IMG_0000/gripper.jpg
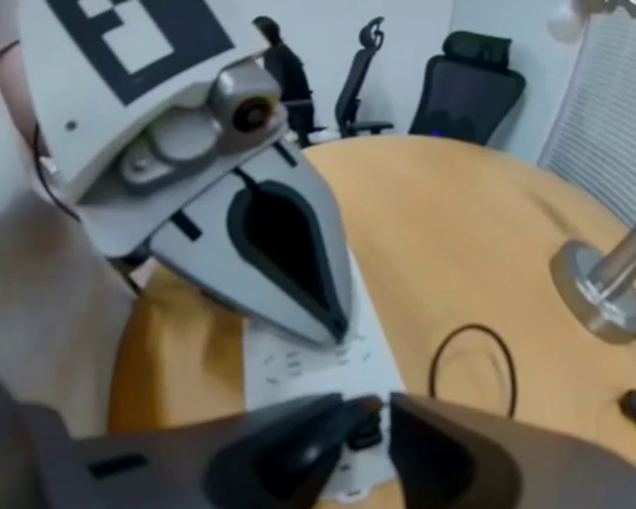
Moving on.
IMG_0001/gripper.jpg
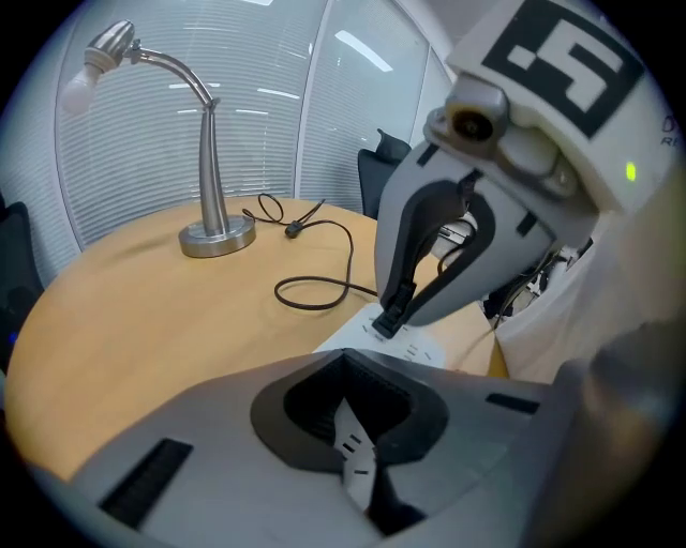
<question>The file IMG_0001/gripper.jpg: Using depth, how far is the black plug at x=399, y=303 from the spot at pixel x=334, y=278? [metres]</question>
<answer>Roughly 0.13m.</answer>
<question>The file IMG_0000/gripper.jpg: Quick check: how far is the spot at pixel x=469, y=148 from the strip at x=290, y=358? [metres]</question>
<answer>Roughly 0.64m.</answer>
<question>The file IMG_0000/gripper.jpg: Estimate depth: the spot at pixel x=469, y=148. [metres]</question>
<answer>Roughly 0.49m.</answer>
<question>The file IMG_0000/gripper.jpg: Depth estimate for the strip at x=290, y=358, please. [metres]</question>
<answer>Roughly 0.13m.</answer>
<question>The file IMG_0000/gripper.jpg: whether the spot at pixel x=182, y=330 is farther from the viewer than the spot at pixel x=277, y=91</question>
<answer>Yes.</answer>
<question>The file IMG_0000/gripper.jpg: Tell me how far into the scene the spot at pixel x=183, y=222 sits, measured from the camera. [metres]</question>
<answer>Roughly 0.09m.</answer>
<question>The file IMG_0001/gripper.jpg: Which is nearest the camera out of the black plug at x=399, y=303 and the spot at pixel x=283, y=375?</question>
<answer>The spot at pixel x=283, y=375.</answer>
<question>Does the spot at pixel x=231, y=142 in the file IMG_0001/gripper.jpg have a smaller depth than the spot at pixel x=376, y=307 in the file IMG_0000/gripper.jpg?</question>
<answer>No.</answer>
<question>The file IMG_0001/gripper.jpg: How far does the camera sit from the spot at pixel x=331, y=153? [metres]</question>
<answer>Roughly 0.80m.</answer>
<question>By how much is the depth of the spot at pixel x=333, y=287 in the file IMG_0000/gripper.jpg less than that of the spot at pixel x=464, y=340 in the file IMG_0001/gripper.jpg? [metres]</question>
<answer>0.04m.</answer>
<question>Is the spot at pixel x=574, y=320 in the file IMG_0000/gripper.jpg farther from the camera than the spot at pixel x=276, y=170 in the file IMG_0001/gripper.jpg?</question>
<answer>No.</answer>
